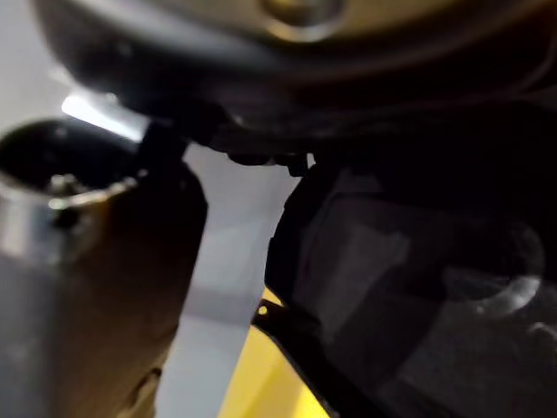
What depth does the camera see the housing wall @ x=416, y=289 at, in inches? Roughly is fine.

Roughly 4 in.

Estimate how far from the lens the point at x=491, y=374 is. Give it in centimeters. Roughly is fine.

Roughly 7 cm.

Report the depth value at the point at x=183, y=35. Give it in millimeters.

Roughly 39 mm.

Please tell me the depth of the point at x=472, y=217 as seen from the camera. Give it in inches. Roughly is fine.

Roughly 3 in.

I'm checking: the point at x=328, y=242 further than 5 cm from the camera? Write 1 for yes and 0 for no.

1

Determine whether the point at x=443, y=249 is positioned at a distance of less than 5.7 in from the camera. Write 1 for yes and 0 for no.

1

